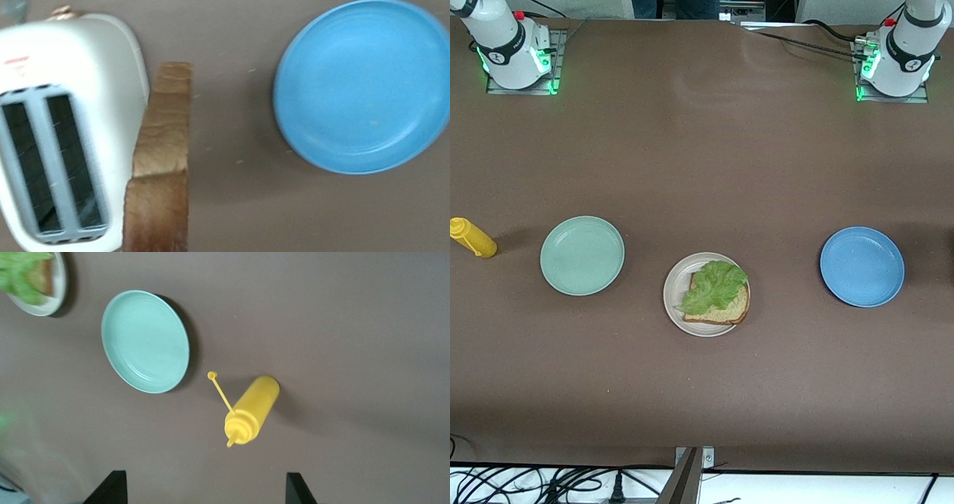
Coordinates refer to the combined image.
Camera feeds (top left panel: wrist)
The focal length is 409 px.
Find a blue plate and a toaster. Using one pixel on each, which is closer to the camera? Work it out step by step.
Blue plate: pixel (366, 86), depth ≈ 46.9 cm
Toaster: pixel (41, 75), depth ≈ 33.7 cm
Depths: 33.7 < 46.9
Closer: toaster
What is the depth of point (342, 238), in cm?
53.6
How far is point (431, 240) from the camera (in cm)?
52.6
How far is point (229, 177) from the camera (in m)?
0.525
